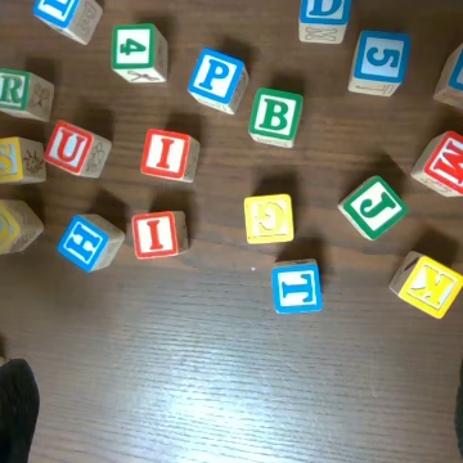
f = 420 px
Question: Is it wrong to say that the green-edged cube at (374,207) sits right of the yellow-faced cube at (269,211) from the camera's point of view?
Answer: no

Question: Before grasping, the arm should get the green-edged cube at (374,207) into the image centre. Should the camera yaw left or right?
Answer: right

